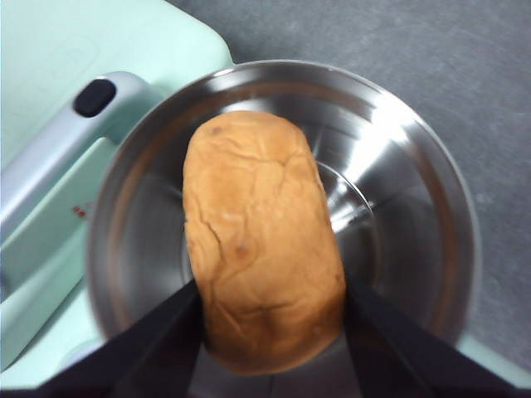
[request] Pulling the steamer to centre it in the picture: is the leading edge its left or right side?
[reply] Left.
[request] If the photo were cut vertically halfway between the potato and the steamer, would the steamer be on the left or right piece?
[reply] Right.
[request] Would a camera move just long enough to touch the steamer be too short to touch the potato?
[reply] No.
